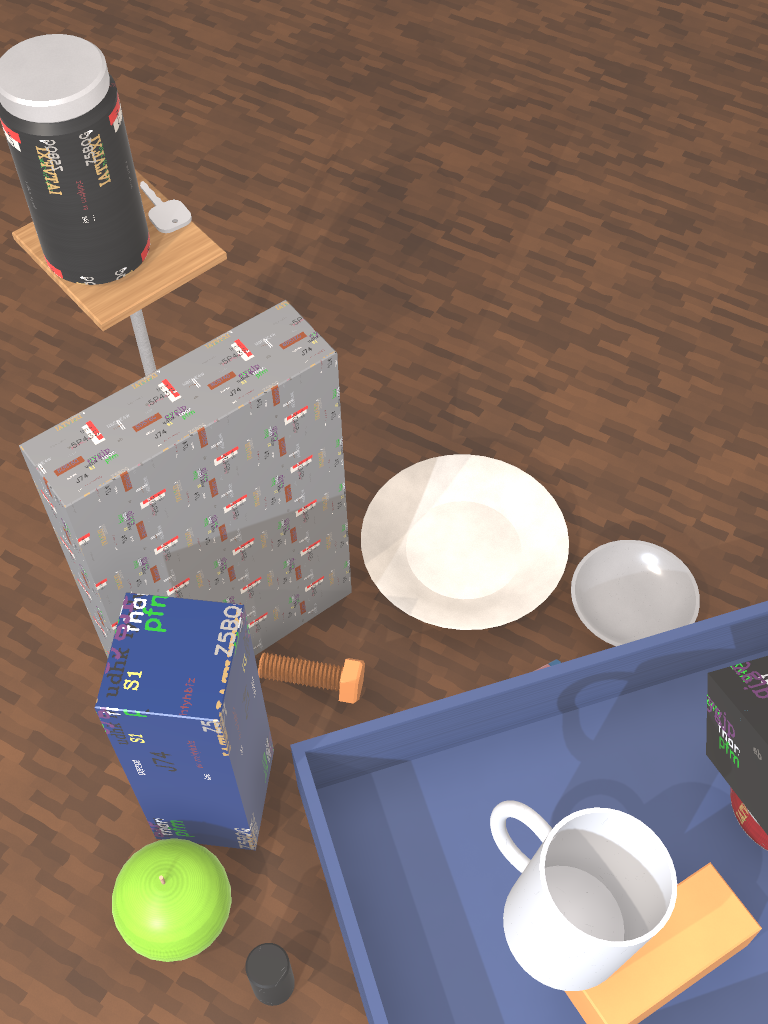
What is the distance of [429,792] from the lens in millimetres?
906

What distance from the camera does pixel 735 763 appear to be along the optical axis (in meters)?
0.836

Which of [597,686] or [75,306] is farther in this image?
[75,306]

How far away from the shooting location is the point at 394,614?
3.249ft

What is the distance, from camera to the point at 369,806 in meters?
0.901

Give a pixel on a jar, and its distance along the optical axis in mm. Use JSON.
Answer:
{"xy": [73, 158], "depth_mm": 729}

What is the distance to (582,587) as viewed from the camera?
0.988 metres

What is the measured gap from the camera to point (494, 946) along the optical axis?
84.6 cm

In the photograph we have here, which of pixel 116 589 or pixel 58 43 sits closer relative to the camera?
pixel 58 43

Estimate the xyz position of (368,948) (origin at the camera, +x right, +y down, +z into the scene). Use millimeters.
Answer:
(-10, 292, 846)

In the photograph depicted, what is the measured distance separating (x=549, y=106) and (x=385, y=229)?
0.250 metres

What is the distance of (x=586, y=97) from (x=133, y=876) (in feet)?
3.051

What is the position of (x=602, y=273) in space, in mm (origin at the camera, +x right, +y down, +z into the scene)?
(206, -225, 1192)

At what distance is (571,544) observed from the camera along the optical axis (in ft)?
3.362

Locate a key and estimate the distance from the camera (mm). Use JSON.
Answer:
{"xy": [166, 212], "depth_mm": 853}

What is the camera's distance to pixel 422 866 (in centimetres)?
87.6

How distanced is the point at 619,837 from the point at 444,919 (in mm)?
158

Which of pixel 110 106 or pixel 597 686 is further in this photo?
pixel 597 686

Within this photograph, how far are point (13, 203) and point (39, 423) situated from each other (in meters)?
0.283
